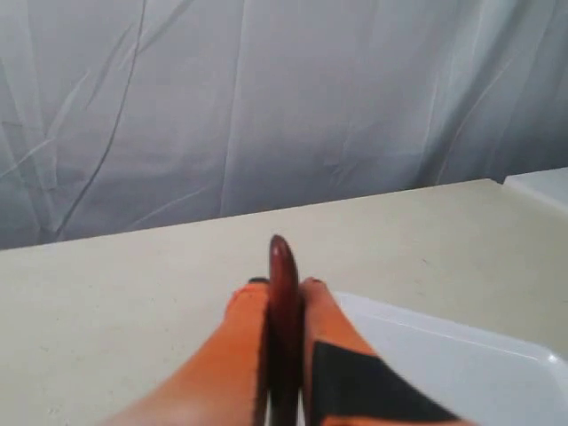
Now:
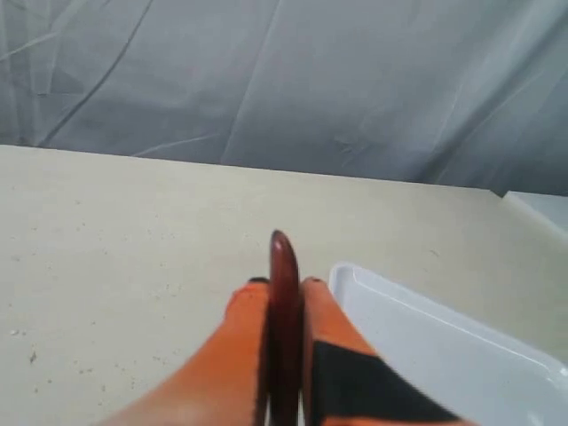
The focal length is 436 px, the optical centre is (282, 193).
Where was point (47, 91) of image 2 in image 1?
[55, 185]
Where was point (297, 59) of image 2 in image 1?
[270, 103]
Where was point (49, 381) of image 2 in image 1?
out of view
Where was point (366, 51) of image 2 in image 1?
[333, 81]
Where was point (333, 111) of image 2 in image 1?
[315, 140]
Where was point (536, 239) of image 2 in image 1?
[538, 220]
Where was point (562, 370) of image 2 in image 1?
[550, 357]
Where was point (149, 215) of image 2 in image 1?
[153, 283]
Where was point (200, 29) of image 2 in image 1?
[175, 102]
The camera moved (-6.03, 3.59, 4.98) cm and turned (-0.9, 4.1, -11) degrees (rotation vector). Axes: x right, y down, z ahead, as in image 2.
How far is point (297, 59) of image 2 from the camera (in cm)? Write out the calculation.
Same point in image 1: (270, 103)
Lens distortion: small
With the camera's turn undone = (270, 103) rotated by (0.9, -4.1, 11) degrees = (257, 92)
Shift in x = 257 - 297 = -40 px
Pixels from centre = 257 - 282 = -25 px
Depth = (focal length · move right - pixels from centre · move ahead) / shift = (436 · (-6.03) - (-25) · 4.98) / (-40) = (-2629.08 - (-124.5)) / (-40) = -2504.58 / (-40) = 62.6 cm
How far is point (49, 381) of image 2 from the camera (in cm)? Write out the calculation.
Same point in image 1: out of view, so can't triangulate
Depth by eye ≈ 23.5 cm
